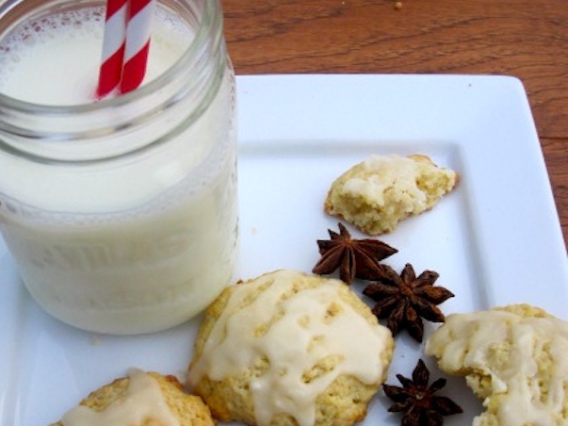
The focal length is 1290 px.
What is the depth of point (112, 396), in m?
0.377
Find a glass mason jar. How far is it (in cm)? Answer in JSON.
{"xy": [106, 156], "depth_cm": 33.7}
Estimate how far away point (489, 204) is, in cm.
42.1
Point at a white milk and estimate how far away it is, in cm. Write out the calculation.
Location: (120, 201)
Opposite edges: (38, 23), (170, 325)
Apparent size = √((170 − 38)² + (325 − 23)²) = 330 px
Physical size ≈ 9.4 cm
Distance from the camera = focal length × physical size / apparent size = 1290 × 9.4 / 330 = 36.7 cm
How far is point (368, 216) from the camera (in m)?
0.417
